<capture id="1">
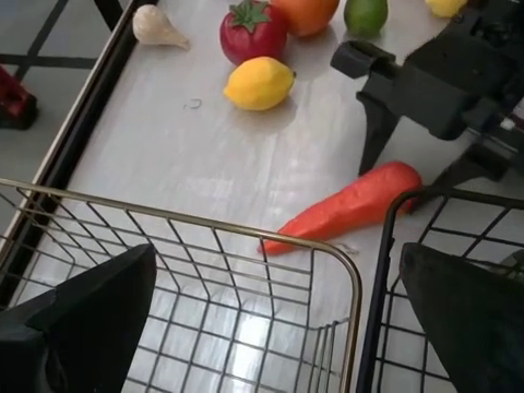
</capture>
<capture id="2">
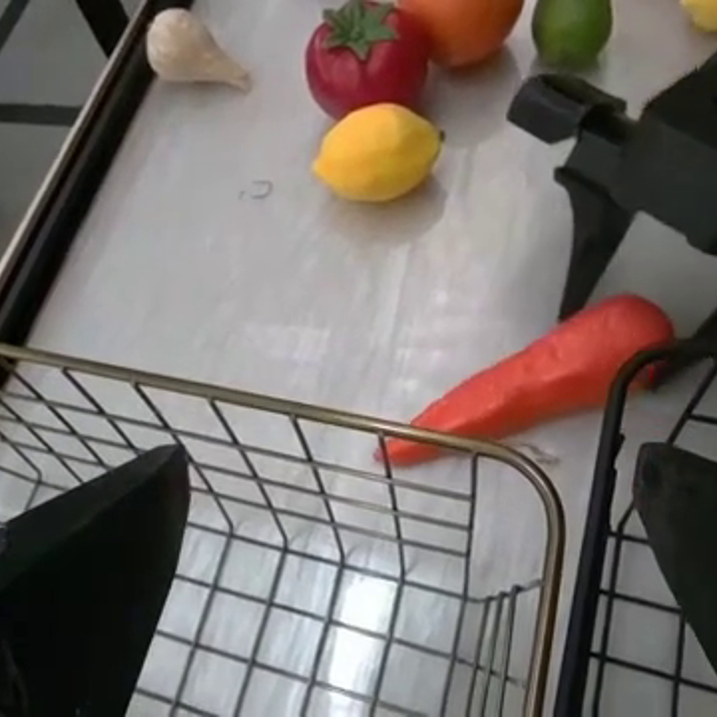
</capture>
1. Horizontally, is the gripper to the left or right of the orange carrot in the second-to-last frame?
left
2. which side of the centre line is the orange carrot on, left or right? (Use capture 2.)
right
